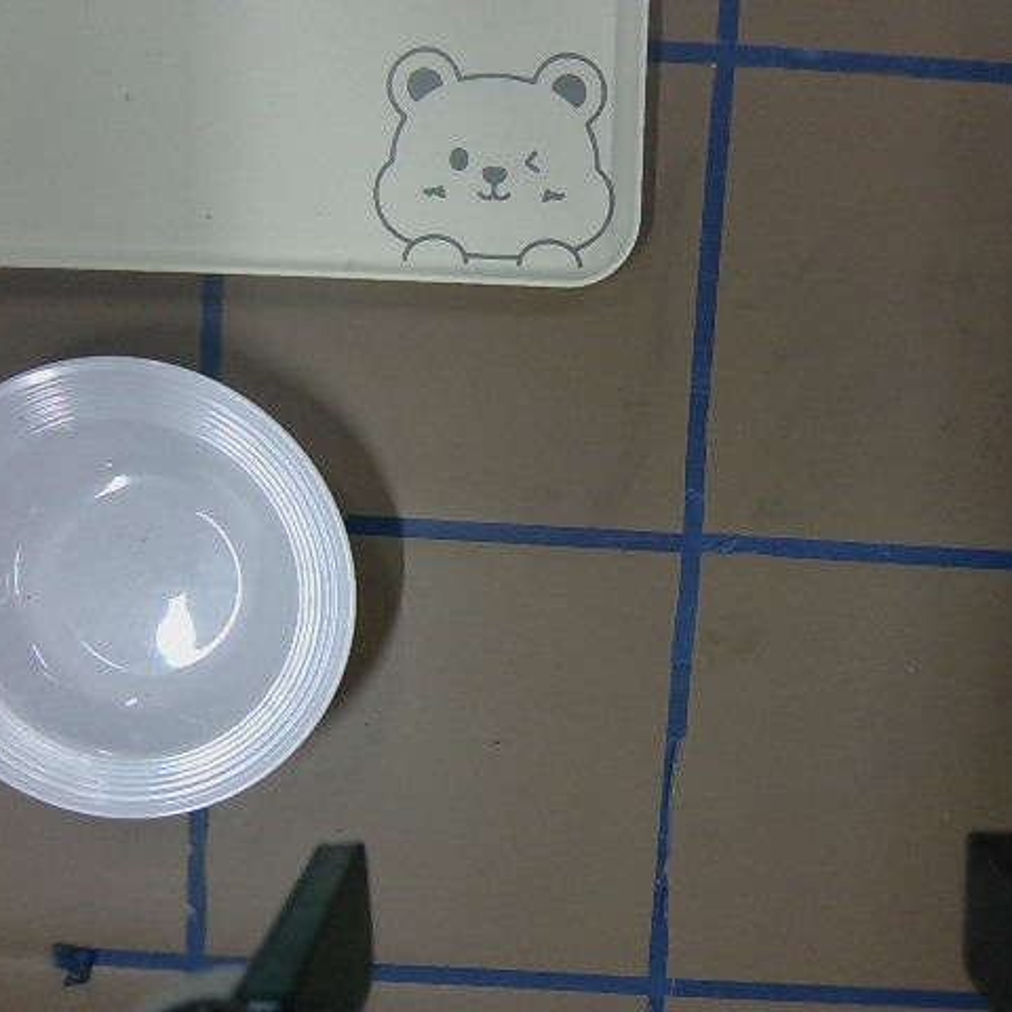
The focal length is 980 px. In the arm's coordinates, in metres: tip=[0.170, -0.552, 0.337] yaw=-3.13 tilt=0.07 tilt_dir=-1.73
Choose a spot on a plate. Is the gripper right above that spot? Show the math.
Plate: pixel (125, 587)
Going straight down, the gripper lands at: (606, 594)
Gap right in the picture: about -0.241 m
Gap up in the picture: about 0.009 m
Picture right, in the arm's axes = (cos(yaw), sin(yaw)) = (cos(-3.13), sin(-3.13)) = (-1.000, -0.012)
Picture up, in the arm's axes = (-sin(yaw), cos(yaw)) = (0.012, -1.000)
Move = gap right * picture right + gap up * picture up = -0.241 * (-1.000, -0.012) + 0.009 * (0.012, -1.000) = (0.241, -0.006) m
Goal = tip + move = (0.170, -0.552) + (0.241, -0.006) = (0.411, -0.558) m
Distance to move = sqrt(0.241^2 + (-0.006)^2) = 0.241 m
Lined up (within 0.02 m)? 0.241 >= 0.02, so no
